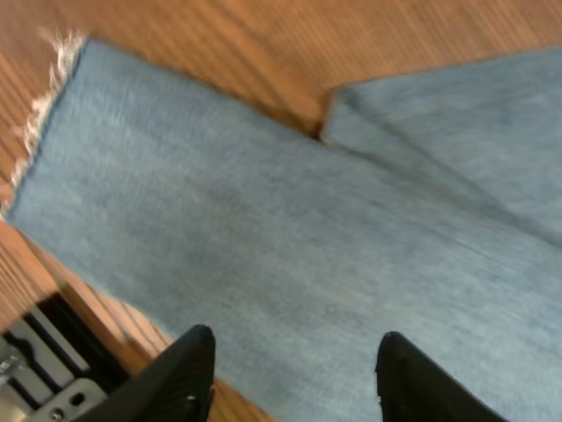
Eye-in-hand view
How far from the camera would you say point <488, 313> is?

21.5 centimeters.

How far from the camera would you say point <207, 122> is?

22.0 centimeters.

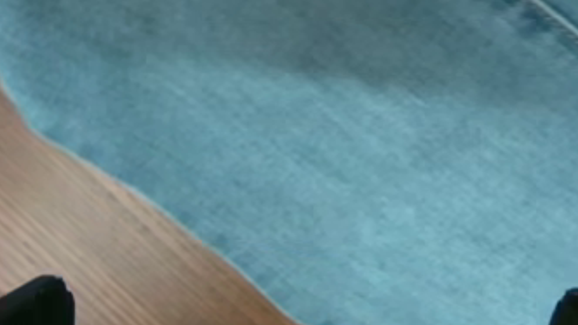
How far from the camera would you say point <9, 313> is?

8.1 centimeters.

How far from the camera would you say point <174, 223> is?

24.0 centimeters.

